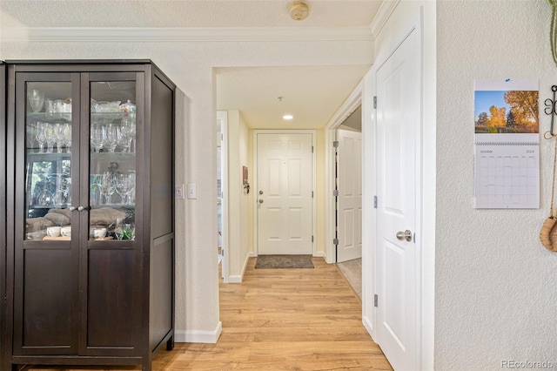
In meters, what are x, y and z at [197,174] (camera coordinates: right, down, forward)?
(-0.61, -0.08, 2.16)

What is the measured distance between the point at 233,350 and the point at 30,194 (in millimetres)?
1706

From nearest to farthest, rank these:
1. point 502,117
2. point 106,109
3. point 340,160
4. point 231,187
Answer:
point 502,117 → point 106,109 → point 231,187 → point 340,160

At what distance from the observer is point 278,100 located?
3.07 metres

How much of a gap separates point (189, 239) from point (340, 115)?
226 cm

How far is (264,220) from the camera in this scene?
4711mm

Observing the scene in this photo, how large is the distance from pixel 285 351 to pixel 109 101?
2091 mm

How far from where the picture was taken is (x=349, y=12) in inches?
75.7

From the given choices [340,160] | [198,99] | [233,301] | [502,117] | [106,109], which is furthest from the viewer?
[340,160]

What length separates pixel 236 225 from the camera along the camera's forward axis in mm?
3537

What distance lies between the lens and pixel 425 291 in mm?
1443

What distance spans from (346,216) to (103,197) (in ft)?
10.9

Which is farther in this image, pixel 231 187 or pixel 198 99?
pixel 231 187

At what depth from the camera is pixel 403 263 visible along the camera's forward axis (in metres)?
1.68

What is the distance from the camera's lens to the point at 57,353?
176cm

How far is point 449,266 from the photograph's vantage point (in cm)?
137

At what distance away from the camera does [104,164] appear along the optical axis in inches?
71.6

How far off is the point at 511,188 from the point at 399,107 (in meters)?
0.71

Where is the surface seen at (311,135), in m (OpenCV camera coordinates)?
(0.54, -0.82, 4.68)

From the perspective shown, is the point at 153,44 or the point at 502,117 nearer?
the point at 502,117

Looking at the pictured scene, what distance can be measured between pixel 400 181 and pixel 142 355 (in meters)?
1.89

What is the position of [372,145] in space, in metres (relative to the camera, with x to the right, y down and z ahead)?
(0.72, -0.31, 2.17)

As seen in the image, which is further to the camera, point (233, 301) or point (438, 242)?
point (233, 301)
